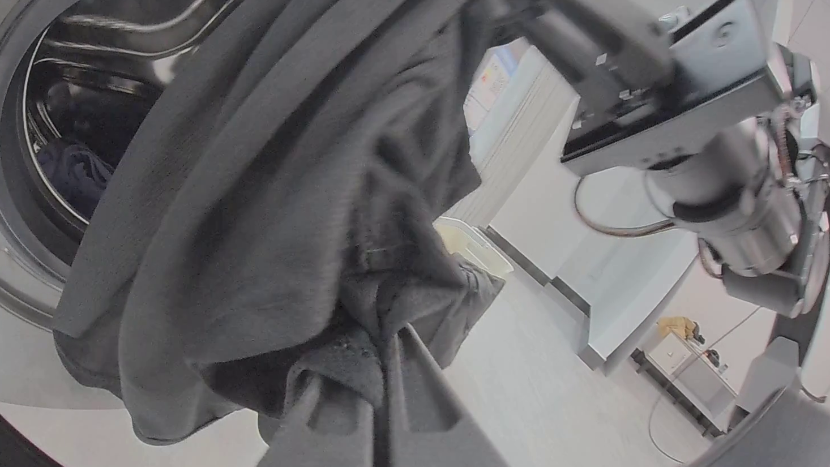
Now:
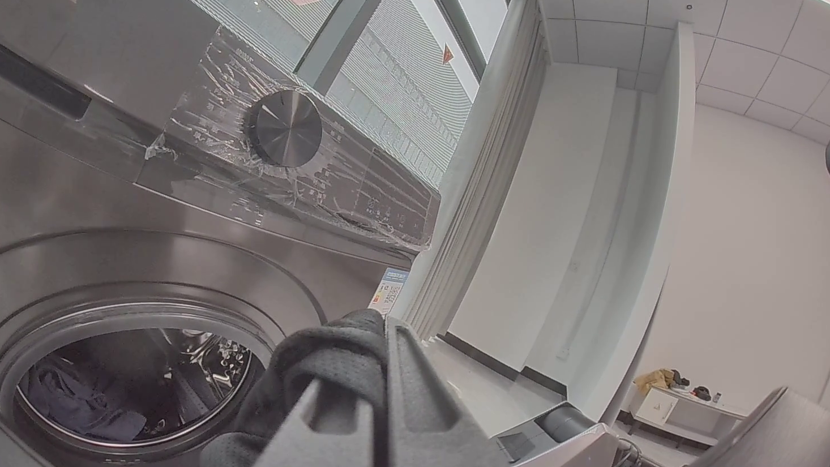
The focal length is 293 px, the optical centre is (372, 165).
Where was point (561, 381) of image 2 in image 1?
[587, 300]
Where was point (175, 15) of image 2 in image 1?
out of view
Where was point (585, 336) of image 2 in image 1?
[621, 261]
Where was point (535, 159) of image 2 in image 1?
hidden
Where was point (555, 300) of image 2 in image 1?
[600, 217]
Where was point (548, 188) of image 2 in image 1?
hidden
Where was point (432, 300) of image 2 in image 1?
[482, 186]
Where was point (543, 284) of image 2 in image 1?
[593, 197]
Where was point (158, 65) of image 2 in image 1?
out of view
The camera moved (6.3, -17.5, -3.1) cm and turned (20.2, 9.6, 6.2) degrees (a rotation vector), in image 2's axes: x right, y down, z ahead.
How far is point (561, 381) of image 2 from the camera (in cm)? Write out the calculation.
Match in image 1: (587, 300)
Lens distortion: too large to triangulate
Estimated depth ≈ 178.6 cm
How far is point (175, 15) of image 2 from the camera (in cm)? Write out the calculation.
Match in image 1: out of view, so can't triangulate
Estimated depth ≈ 15.5 cm
